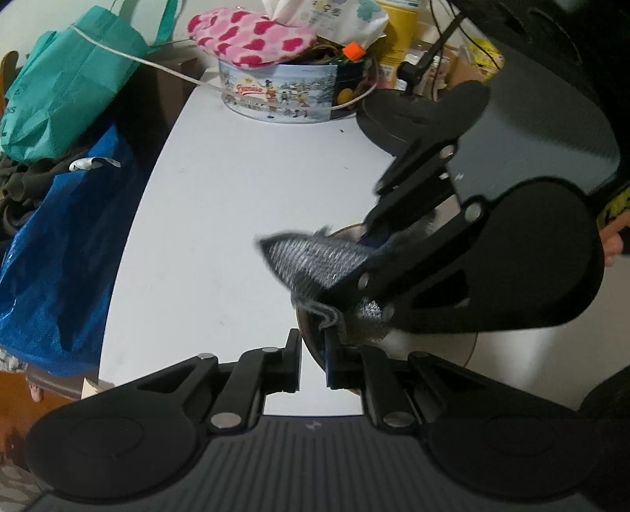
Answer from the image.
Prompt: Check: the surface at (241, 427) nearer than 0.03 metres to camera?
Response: No

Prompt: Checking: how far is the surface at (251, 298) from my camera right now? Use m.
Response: 0.224 metres

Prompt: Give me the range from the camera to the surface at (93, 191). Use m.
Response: 0.282 metres

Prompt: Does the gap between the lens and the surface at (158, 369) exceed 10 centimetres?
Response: Yes

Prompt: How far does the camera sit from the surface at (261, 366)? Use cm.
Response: 9.0 centimetres

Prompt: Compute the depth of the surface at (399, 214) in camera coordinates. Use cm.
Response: 15.2 centimetres

